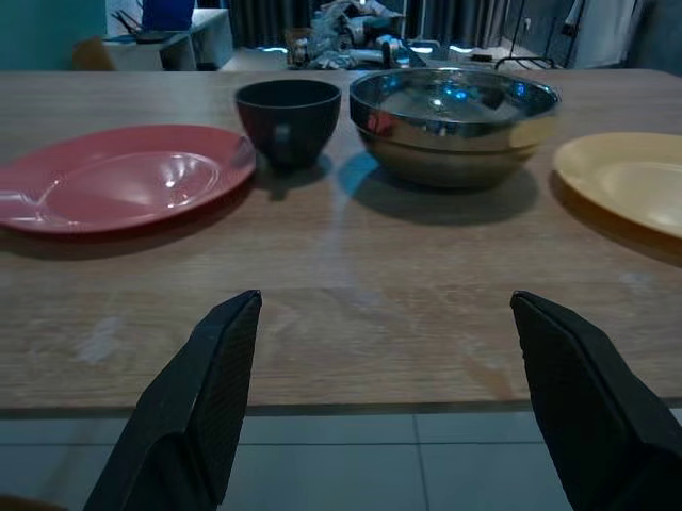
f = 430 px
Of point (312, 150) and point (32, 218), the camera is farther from point (312, 150).
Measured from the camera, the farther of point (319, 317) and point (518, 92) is point (518, 92).
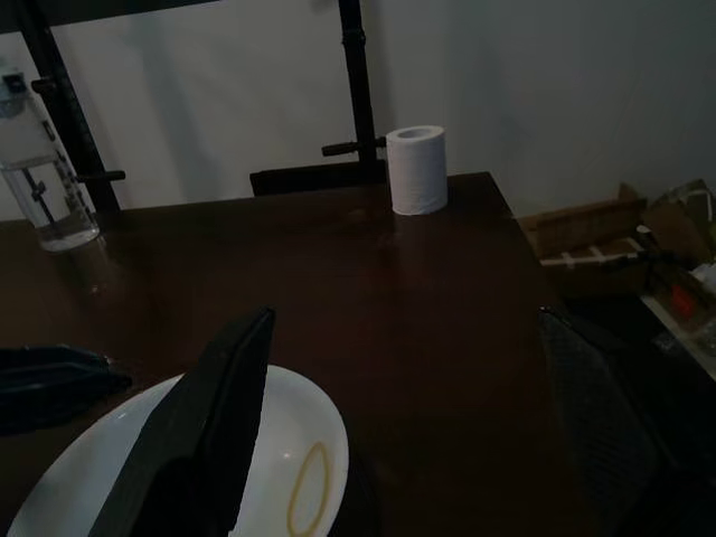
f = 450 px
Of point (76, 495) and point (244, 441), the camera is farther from point (76, 495).
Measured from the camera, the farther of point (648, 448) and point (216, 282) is point (216, 282).
